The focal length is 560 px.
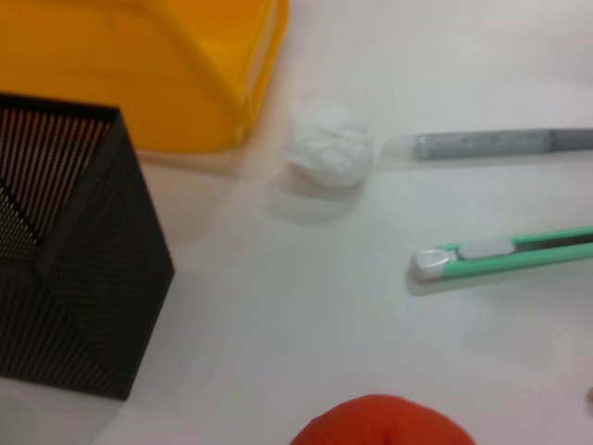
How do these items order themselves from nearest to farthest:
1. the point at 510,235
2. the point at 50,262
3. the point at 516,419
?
the point at 50,262 < the point at 516,419 < the point at 510,235

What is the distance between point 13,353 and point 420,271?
0.186 meters

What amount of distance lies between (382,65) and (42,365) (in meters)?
0.289

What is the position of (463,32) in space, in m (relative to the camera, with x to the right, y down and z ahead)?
(0.128, -0.142, 0.421)

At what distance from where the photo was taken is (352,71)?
394 mm

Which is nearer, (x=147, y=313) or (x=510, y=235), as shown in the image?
(x=147, y=313)

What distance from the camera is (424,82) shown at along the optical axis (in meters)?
0.386

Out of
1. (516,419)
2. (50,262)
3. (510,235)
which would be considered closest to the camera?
(50,262)

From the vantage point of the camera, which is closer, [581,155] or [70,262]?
[70,262]

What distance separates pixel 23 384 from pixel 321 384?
133mm

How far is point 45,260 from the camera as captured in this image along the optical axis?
168 millimetres

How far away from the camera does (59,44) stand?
28.4cm

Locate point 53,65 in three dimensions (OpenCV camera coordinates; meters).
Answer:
(-0.123, -0.083, 0.297)

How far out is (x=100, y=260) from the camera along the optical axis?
0.200m

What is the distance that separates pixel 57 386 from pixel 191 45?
16.5cm

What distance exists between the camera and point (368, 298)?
0.281m

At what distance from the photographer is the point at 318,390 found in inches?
9.95

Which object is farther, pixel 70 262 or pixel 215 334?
pixel 215 334

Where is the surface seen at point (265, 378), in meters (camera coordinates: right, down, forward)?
(-0.011, 0.070, 0.256)

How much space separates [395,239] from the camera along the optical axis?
303mm

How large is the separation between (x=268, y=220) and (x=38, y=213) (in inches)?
4.52

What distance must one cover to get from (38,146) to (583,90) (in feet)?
1.105

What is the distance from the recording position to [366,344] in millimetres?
266
